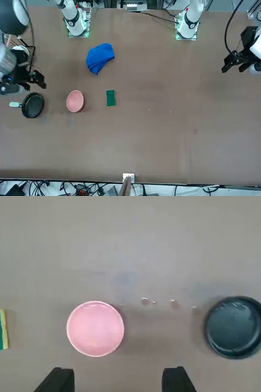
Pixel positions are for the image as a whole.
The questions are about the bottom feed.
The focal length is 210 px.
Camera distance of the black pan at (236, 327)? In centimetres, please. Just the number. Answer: 55.1
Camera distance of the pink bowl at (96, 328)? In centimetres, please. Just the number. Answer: 53.2
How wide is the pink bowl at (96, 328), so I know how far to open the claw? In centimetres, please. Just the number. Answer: 14.0
